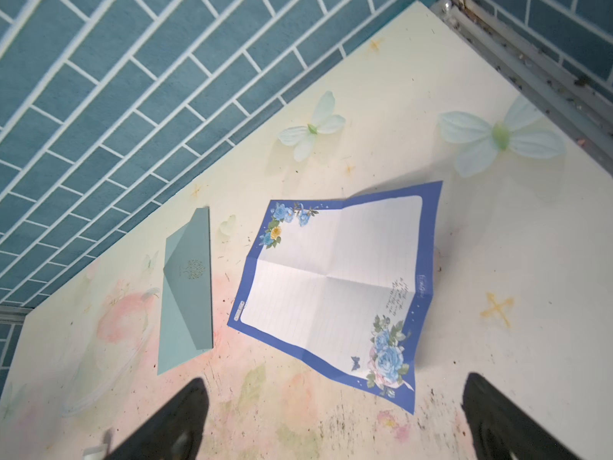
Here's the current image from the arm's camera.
the letter at (336, 279) to the spot at pixel (583, 83) straight line ... 32.8 centimeters
deeper of the letter at (336, 279) and the spot at pixel (116, 145) ... the spot at pixel (116, 145)
the spot at pixel (393, 27) z distance from camera ... 37.9 centimeters
depth reading for the spot at pixel (533, 383) ... 16.4 centimeters
greater camera distance (the spot at pixel (583, 83), the spot at pixel (125, 127)) ... the spot at pixel (125, 127)
the spot at pixel (241, 183) depth (from camera) ... 44.1 centimeters
the spot at pixel (191, 259) z distance from camera ... 43.9 centimeters
